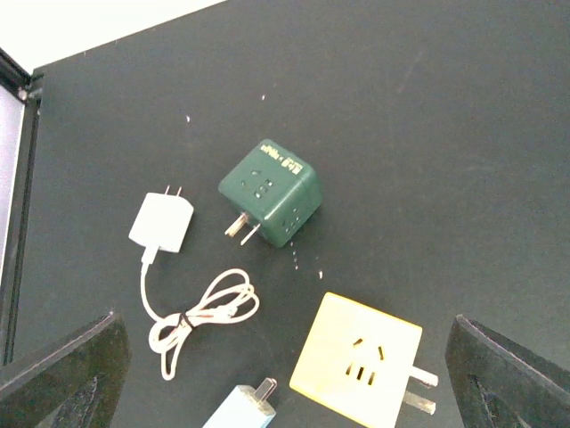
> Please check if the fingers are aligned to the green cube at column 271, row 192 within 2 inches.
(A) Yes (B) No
(A) Yes
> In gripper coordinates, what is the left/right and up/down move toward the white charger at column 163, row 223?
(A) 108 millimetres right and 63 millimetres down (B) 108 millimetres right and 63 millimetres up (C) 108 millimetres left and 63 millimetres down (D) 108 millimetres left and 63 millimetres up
(C) 108 millimetres left and 63 millimetres down
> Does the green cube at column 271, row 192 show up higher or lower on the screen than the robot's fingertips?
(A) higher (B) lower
(A) higher
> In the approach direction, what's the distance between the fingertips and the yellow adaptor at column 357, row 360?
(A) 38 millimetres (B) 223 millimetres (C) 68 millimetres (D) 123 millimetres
(C) 68 millimetres
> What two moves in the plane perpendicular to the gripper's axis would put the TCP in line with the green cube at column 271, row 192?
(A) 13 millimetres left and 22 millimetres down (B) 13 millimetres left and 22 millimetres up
(A) 13 millimetres left and 22 millimetres down
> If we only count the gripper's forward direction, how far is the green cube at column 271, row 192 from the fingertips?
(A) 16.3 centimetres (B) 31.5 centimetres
(A) 16.3 centimetres
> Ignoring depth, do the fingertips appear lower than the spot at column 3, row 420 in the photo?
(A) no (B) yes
(A) no
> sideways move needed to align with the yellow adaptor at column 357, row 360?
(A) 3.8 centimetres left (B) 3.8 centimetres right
(B) 3.8 centimetres right
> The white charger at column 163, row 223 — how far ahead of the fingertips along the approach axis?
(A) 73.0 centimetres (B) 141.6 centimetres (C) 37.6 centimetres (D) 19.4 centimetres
(D) 19.4 centimetres
